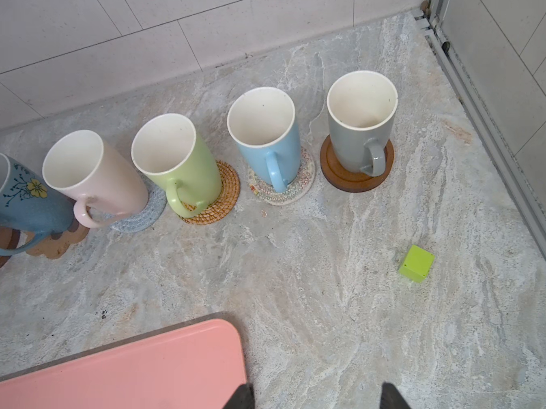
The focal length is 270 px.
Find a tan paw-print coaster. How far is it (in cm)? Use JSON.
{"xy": [57, 243], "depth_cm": 43.7}
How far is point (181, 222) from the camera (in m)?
0.421
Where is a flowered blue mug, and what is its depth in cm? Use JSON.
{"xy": [19, 210], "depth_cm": 36.7}
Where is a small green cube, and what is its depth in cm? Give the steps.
Location: (416, 264)
Endpoints: (409, 278), (424, 250)
Apparent size = sqrt((424 - 409)**2 + (278 - 250)**2) = 32 px
Physical size ~ 3.8 cm
Depth = focal length * physical size / apparent size = 270 * 3.8 / 32 = 32.1 cm
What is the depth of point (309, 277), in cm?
37.1
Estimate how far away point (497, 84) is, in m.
0.437
